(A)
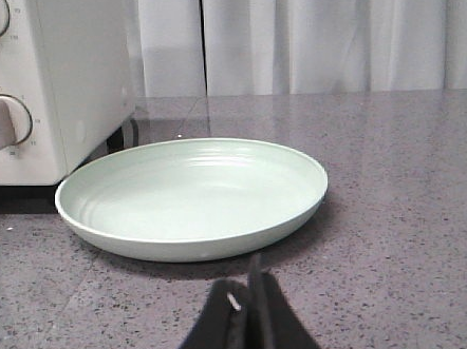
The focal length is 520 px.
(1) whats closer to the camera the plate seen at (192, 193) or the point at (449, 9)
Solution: The plate seen at (192, 193).
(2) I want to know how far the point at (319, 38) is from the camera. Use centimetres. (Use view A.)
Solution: 71.9 centimetres.
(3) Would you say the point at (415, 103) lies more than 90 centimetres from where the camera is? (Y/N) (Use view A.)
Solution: N.
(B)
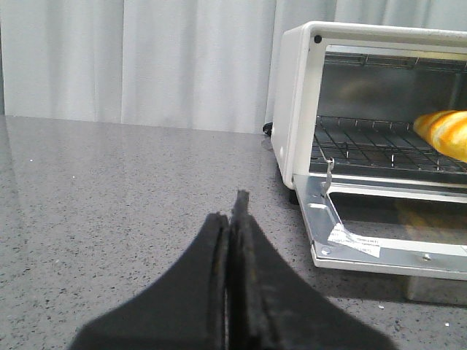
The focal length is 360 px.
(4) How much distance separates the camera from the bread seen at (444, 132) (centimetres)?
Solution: 37.6 centimetres.
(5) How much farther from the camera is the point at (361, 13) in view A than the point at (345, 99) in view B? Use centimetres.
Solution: 10.4 centimetres.
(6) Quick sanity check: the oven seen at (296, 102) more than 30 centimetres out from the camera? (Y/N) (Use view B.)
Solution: Y.
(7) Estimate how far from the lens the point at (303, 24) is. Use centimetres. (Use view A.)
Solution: 71.1 centimetres.
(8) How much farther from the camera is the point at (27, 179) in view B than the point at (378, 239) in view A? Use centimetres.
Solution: 10.8 centimetres.
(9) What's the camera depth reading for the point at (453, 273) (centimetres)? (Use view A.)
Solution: 30.4 centimetres.
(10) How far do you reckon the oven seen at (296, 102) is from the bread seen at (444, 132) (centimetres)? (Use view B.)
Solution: 15.8 centimetres.
